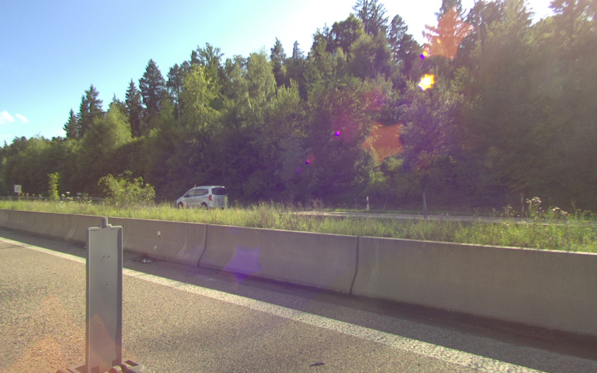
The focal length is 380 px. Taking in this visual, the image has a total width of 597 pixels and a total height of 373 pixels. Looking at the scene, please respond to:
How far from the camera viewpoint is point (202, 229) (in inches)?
307

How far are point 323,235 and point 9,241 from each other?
1140 centimetres

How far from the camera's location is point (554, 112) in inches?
942

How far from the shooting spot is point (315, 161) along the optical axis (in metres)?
32.0

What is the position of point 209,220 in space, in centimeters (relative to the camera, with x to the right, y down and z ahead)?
(-194, 72, 815)

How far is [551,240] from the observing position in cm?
466

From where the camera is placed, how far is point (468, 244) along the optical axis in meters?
4.76

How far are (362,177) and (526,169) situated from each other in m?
10.5

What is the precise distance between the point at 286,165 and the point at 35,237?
961 inches

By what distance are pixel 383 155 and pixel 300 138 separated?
8663 millimetres

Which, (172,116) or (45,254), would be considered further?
(172,116)

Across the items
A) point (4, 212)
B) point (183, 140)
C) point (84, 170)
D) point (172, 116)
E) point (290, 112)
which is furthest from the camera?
point (84, 170)

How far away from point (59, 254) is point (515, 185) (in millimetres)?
24015

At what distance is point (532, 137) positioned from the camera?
2410 cm

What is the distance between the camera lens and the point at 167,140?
4905 centimetres

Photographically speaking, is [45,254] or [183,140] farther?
[183,140]

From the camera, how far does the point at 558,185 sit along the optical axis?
77.6 ft

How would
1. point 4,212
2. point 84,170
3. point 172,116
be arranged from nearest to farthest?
1. point 4,212
2. point 172,116
3. point 84,170

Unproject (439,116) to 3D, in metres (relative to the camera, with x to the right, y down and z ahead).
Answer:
(10.32, -5.04, 29.14)

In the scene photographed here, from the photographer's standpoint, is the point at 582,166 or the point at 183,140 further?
the point at 183,140

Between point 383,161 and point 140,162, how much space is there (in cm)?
3491

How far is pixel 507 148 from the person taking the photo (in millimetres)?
26283

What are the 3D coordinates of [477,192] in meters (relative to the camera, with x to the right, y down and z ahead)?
(11.15, 0.38, 24.85)
